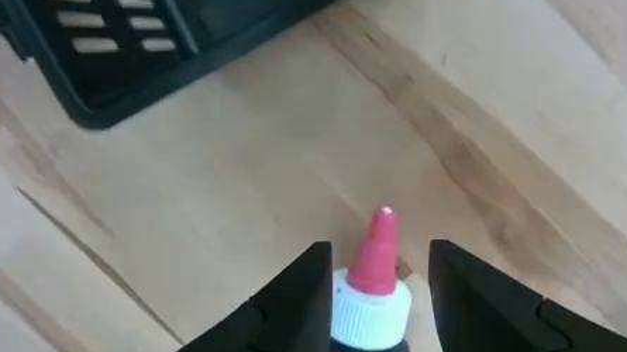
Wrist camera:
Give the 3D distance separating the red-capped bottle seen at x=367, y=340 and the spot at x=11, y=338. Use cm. 15.4 centimetres
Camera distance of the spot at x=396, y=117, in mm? 150 millimetres
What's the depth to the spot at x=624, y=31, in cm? 13.2 centimetres
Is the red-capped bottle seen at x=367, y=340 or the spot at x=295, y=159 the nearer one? the red-capped bottle seen at x=367, y=340
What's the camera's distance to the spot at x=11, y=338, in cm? 19.7 centimetres
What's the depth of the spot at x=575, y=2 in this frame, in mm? 133 millimetres
